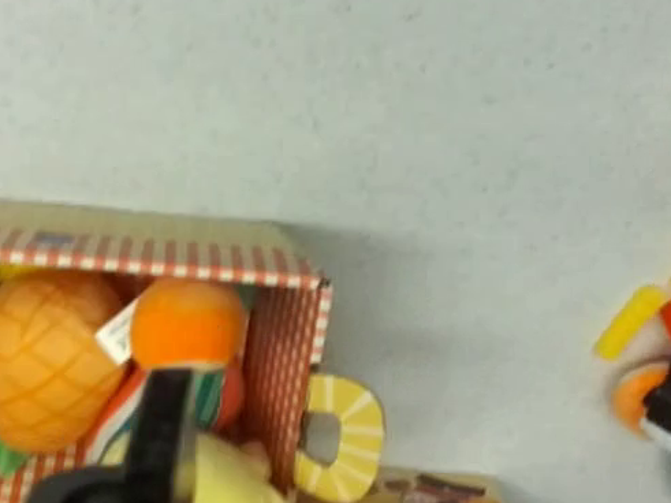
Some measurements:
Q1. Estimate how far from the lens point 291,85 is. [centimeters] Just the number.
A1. 52.5

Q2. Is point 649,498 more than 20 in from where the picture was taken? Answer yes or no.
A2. Yes.

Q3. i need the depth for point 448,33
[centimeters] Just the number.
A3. 52.0

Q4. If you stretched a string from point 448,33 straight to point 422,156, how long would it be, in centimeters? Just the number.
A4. 6.8

